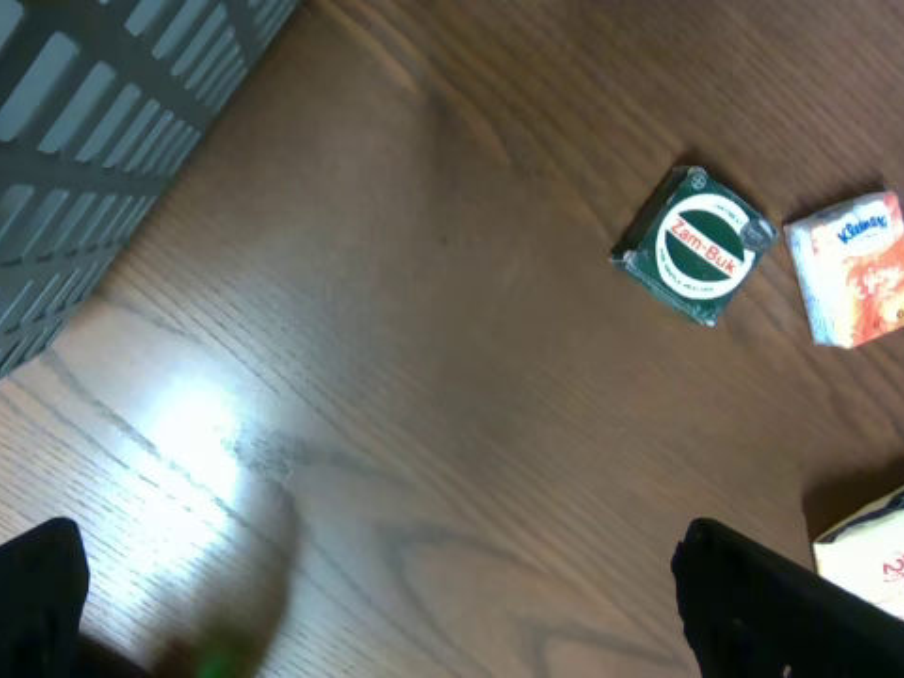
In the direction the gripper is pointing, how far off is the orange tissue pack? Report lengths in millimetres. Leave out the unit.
241
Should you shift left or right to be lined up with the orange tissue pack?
right
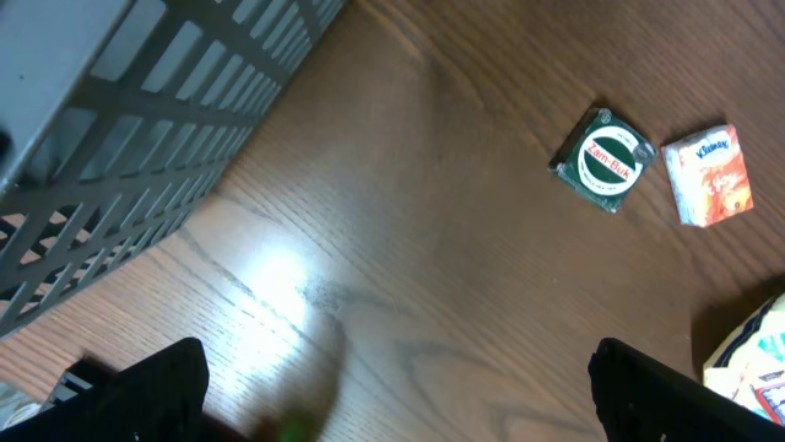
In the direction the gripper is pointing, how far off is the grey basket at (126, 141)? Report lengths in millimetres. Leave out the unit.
71
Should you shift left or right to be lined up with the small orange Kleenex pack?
right
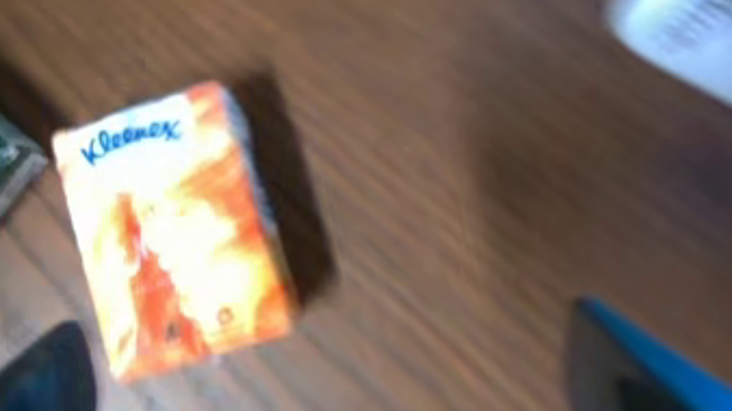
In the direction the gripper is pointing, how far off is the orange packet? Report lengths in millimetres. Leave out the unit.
95
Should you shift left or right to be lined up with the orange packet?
left
